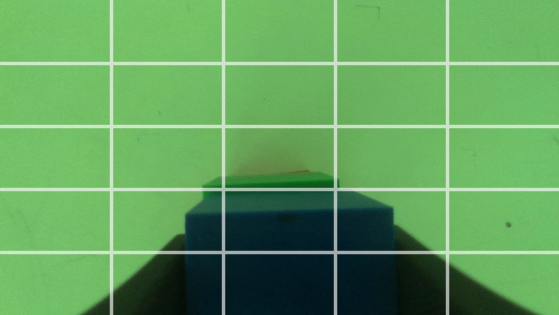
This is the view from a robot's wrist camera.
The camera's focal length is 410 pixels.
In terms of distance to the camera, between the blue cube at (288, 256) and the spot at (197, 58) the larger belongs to the spot at (197, 58).
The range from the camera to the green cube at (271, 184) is 20.1cm.
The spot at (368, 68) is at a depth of 26.0cm.
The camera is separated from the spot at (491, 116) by 26.6cm.
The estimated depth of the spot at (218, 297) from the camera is 10.4cm.
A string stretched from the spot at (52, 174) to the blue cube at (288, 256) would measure 19.6cm.
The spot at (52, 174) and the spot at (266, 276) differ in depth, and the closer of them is the spot at (266, 276).
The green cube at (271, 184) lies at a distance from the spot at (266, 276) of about 9.8cm.
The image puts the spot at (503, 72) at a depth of 26.7cm.
